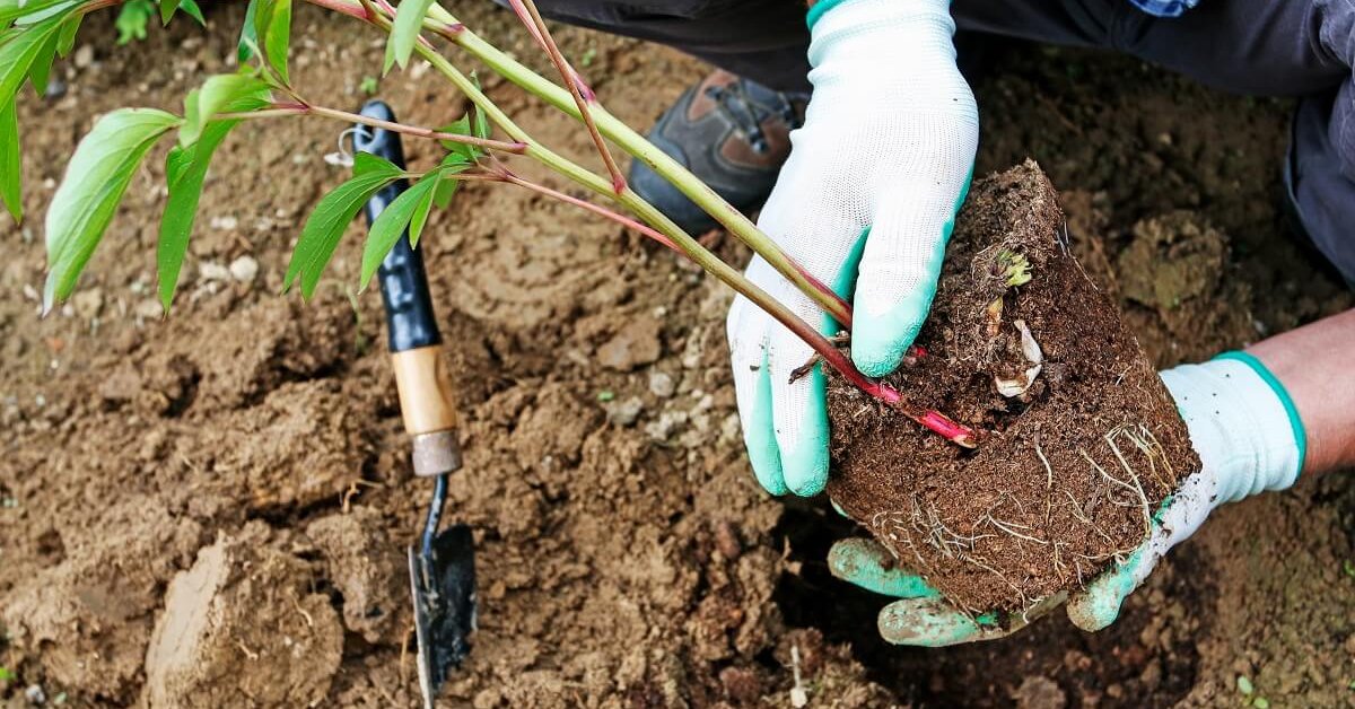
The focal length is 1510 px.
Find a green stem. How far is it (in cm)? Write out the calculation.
Pixel: (656, 163)
Edges: (433, 8), (851, 317)
Apparent size = sqrt((851 - 433)^2 + (317 - 8)^2) = 520 px
Actual size: about 18.7 cm
Distance from the camera = focal length * actual size / apparent size = 1510 * 18.7 / 520 = 54.3 cm
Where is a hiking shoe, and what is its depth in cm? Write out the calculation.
Pixel: (720, 146)
Edges: (649, 202), (806, 94)
Apparent size = sqrt((806 - 649)^2 + (202 - 94)^2) = 191 px
Actual size: about 11.1 cm
Distance from the camera = focal length * actual size / apparent size = 1510 * 11.1 / 191 = 87.8 cm
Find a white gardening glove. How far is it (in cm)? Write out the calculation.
Pixel: (1231, 471)
Edges: (881, 633), (1295, 410)
Apparent size = sqrt((1295 - 881)^2 + (633 - 410)^2) = 470 px
Actual size: about 20.4 cm
Distance from the camera = focal length * actual size / apparent size = 1510 * 20.4 / 470 = 65.5 cm
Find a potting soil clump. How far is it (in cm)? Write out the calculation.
Pixel: (1023, 410)
Edges: (990, 609), (1036, 166)
Apparent size = sqrt((1036 - 990)^2 + (609 - 166)^2) = 445 px
Actual size: about 17.3 cm
Distance from the camera = focal length * actual size / apparent size = 1510 * 17.3 / 445 = 58.7 cm
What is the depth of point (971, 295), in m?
0.57
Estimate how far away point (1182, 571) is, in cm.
73.8
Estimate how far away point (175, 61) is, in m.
0.94
